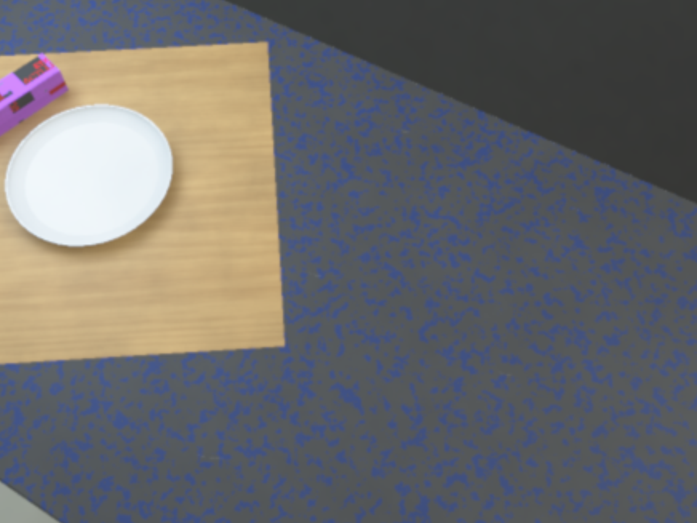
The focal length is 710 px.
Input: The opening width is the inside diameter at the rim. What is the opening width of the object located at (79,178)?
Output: 15 cm
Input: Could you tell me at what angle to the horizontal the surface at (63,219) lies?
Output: 0°
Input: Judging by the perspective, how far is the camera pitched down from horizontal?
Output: 65°
